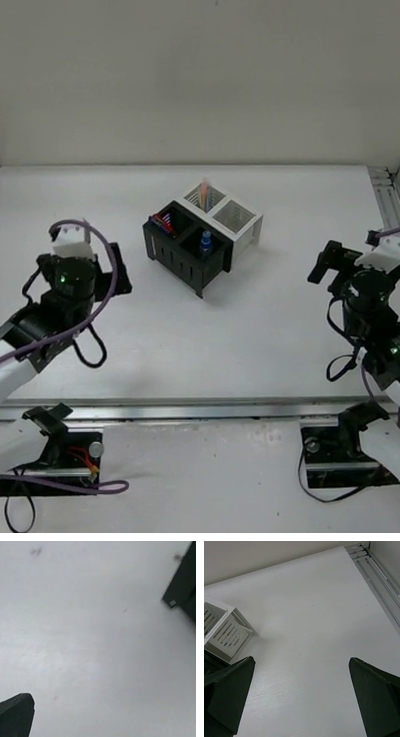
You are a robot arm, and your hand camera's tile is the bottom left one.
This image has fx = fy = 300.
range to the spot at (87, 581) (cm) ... 41.2
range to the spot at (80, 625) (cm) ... 38.8
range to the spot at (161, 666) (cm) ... 37.3
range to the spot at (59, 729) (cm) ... 33.9
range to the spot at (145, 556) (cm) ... 43.3
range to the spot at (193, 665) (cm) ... 37.5
